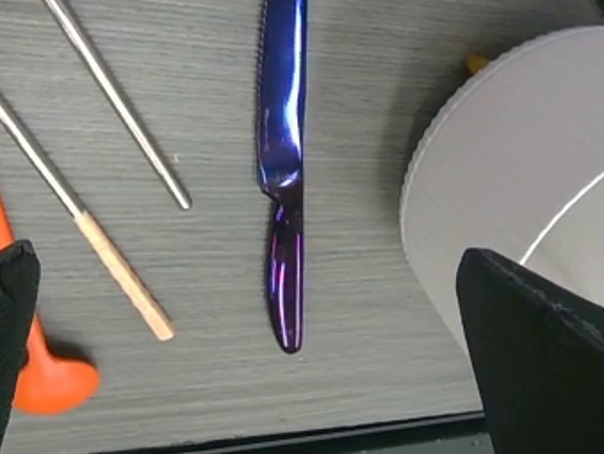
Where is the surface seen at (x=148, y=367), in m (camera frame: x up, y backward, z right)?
(-0.067, -0.336, -0.073)

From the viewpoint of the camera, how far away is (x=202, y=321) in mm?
330

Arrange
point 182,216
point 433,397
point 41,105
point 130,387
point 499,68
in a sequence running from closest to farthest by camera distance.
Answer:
point 41,105
point 499,68
point 182,216
point 130,387
point 433,397

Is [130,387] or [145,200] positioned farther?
[130,387]

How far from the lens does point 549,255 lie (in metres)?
0.260

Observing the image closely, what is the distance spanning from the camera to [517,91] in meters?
0.252

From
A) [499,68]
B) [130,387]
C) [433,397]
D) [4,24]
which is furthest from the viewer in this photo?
[433,397]

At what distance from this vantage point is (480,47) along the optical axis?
291 mm

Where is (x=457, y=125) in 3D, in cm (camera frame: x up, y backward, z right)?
(3.9, -26.6, 5.9)

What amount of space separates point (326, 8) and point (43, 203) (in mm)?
131

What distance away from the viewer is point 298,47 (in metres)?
0.257

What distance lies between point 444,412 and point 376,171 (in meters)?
0.200

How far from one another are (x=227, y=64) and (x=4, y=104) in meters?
0.080

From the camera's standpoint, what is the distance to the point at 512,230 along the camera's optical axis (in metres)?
0.232

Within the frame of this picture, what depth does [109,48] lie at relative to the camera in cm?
23.7

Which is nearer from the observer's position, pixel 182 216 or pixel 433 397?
pixel 182 216

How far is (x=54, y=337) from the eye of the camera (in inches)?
12.03

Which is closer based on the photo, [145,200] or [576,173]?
[576,173]

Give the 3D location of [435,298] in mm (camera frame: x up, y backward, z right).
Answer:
(-29, -295, 55)

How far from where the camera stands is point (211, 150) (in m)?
0.276

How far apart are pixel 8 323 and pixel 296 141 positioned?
16.9cm

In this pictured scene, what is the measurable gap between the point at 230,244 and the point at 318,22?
10.5 cm

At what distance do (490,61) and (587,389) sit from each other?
214mm
